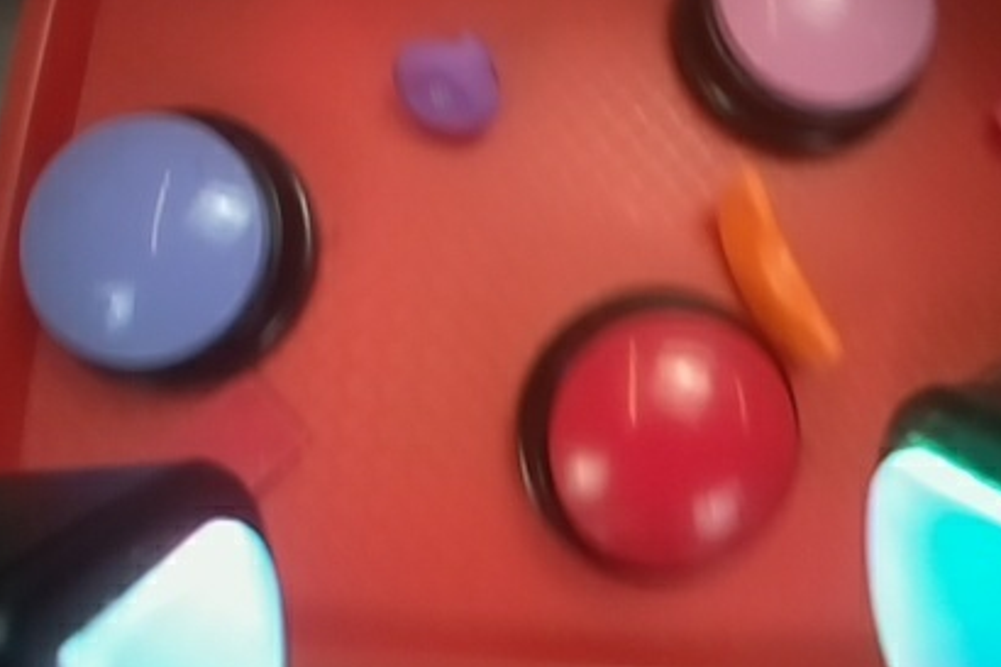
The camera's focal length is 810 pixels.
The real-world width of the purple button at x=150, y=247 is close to 7 cm.
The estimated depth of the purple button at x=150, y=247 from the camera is 22 cm.
